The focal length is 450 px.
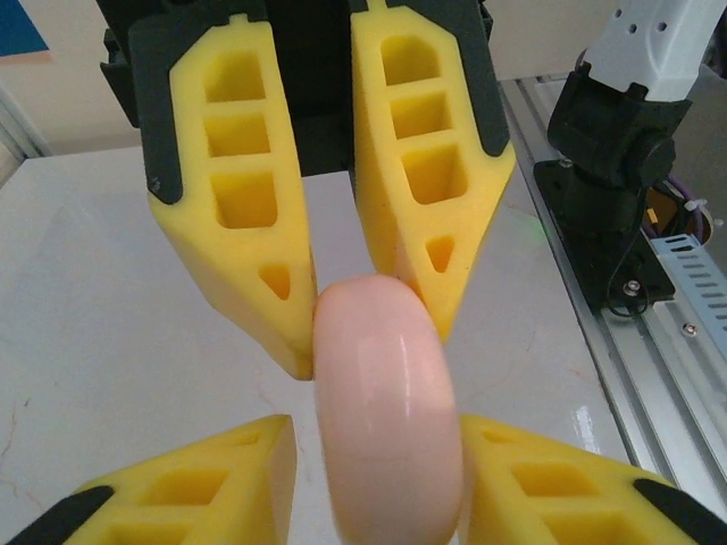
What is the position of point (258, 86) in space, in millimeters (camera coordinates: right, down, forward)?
(-20, -35, 84)

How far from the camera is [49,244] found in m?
0.533

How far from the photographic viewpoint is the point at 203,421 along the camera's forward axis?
354mm

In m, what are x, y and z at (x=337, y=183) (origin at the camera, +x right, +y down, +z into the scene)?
(-0.032, -0.104, 0.537)

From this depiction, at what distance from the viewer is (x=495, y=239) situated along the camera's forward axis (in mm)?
445

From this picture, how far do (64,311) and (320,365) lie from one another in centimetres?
49.1

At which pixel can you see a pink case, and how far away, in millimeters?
(386,341), 66 millimeters

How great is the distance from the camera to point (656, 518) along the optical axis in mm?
53

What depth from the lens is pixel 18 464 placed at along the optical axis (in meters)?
0.350

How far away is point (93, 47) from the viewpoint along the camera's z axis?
24.25 inches

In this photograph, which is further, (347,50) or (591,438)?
(591,438)

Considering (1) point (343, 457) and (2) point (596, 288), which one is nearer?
(1) point (343, 457)

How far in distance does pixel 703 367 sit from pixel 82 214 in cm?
67.5

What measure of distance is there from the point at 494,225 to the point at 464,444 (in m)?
0.409

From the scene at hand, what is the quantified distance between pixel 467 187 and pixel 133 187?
0.611 meters

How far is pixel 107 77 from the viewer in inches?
4.20

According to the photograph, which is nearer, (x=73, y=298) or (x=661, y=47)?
(x=661, y=47)

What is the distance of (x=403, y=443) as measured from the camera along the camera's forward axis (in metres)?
0.062
